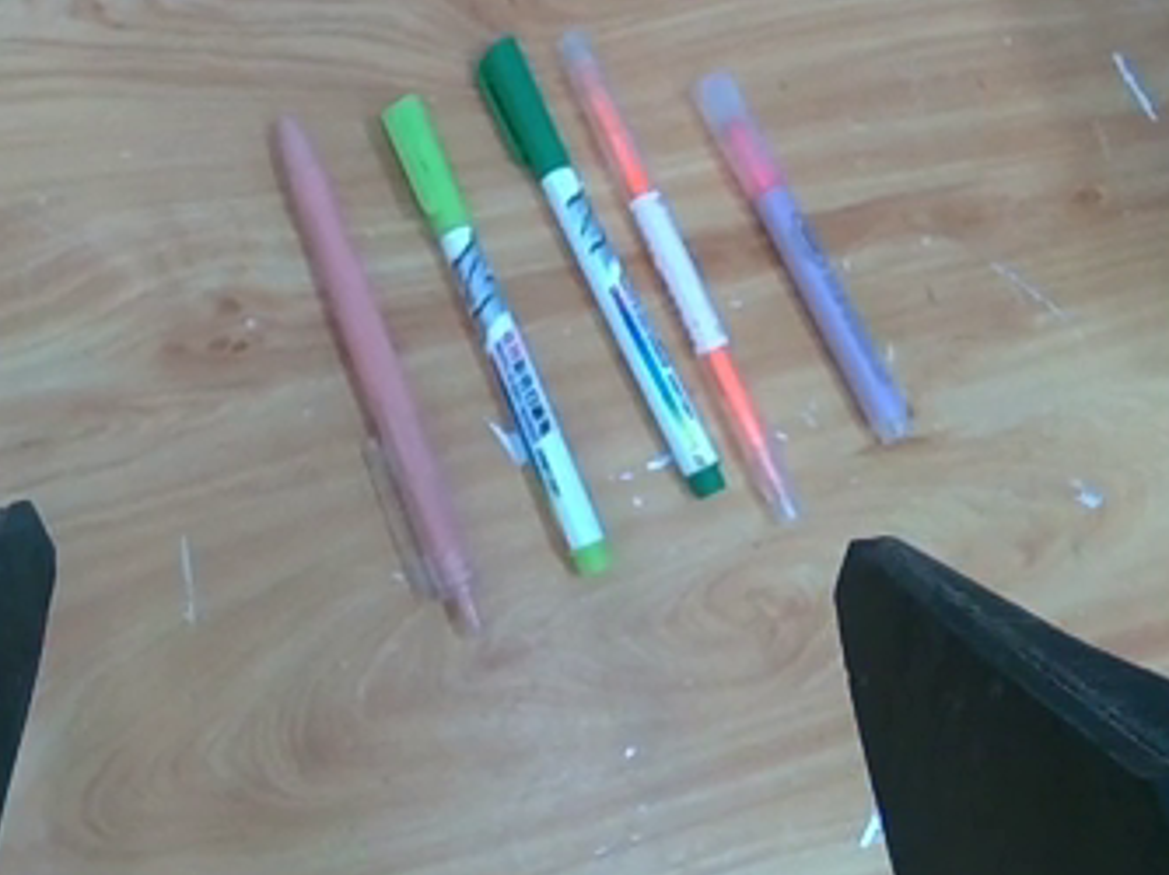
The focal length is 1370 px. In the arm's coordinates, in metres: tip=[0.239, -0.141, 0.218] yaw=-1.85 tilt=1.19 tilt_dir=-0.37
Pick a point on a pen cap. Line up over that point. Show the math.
Pen cap: at (505, 78)
Where the gripper would land: (261, 693)
Gap right in the image ≈ 0.057 m
Gap up in the image ≈ 0.172 m
Image right, in the arm's axes = (cos(yaw), sin(yaw)) = (cos(-1.85), sin(-1.85)) = (-0.276, -0.961)
Image up, in the arm's axes = (-sin(yaw), cos(yaw)) = (0.961, -0.276)
Move = gap right * image right + gap up * image up = 0.057 * (-0.276, -0.961) + 0.172 * (0.961, -0.276) = (0.150, -0.102) m
Goal = tip + move = (0.239, -0.141) + (0.150, -0.102) = (0.389, -0.243) m
Length of the move = sqrt(0.150^2 + (-0.102)^2) = 0.181 m
Lined up already (within 0.02 m)? 0.181 >= 0.02, so no
